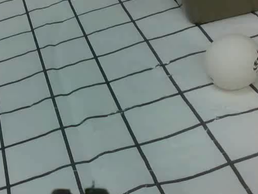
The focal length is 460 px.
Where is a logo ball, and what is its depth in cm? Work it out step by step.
Location: (233, 61)
Endpoints: (229, 35), (239, 89)
Size in pixels = sqrt((239 - 229)^2 + (89 - 35)^2) = 55 px
Physical size: about 3.9 cm
Distance from the camera = focal length * physical size / size in pixels = 460 * 3.9 / 55 = 32.6 cm
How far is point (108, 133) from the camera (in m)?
0.329
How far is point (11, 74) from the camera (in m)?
0.405
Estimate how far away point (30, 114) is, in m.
0.358
